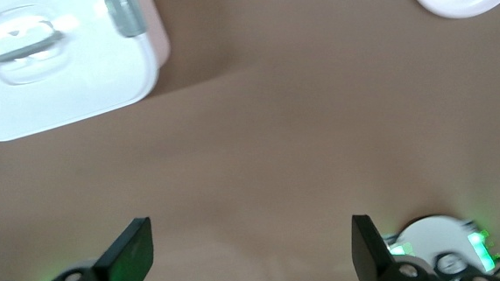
jaw tips to the box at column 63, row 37 forward along the tool axis (m): 0.304
fingertip-to-box lateral offset (m; count right as positive): -0.269
Fingers up or down in cam image for the box: up
